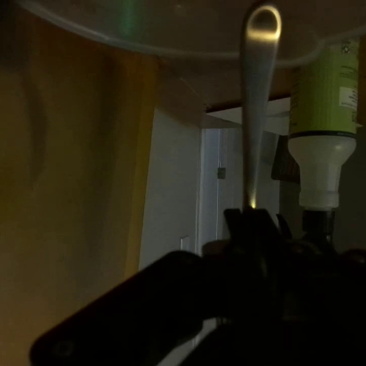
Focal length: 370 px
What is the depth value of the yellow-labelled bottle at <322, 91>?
0.368 m
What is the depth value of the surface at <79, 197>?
0.337 m
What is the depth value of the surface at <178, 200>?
0.881 m
